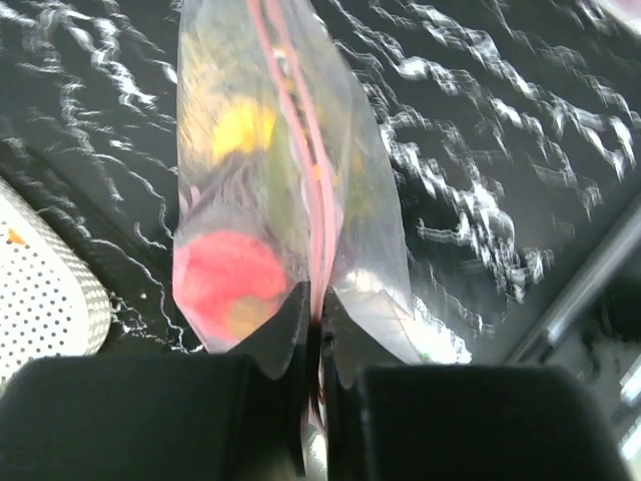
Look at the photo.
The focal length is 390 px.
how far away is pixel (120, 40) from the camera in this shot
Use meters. 0.417
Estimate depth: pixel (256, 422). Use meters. 0.036
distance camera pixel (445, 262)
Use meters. 0.391
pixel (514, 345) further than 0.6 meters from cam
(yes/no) no
